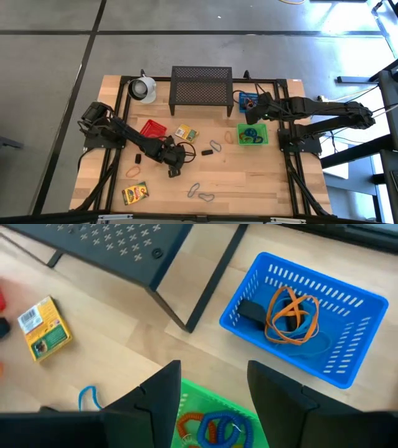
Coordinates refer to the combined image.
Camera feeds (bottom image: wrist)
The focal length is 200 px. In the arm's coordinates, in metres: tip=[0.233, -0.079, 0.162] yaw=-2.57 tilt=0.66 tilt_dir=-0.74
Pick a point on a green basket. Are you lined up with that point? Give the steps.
Green basket: pixel (195, 425)
Going straight down, the gripper lands at: (230, 383)
Error right in the picture ≈ -0.048 m
Error up in the picture ≈ -0.054 m
Picture right, in the arm's axes = (cos(yaw), sin(yaw)) = (cos(-2.57), sin(-2.57)) = (-0.841, -0.541)
Picture up, in the arm's axes = (-sin(yaw), cos(yaw)) = (0.541, -0.841)
Move = error right · picture right + error up · picture up = -0.048 · (-0.841, -0.541) + (-0.054) · (0.541, -0.841) = (0.011, 0.071) m
Goal = tip + move = (0.233, -0.079) + (0.011, 0.071) = (0.244, -0.008) m
Distance to move = √(0.011² + 0.071²) = 0.072 m
Lined up (within 0.02 m)? 0.072 ≥ 0.02, so no
